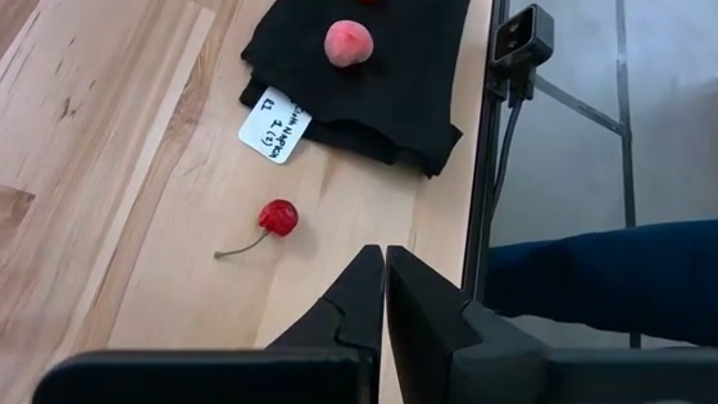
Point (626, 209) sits 189.2 cm from the camera.
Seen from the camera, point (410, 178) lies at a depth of 32.1 cm.
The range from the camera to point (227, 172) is 26.0 cm.
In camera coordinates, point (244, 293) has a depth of 24.9 cm.
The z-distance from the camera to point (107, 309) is 21.7 cm.
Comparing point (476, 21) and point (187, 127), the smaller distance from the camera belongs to point (187, 127).
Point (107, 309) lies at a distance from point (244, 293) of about 7.2 cm.
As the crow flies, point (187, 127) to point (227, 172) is 3.7 cm.
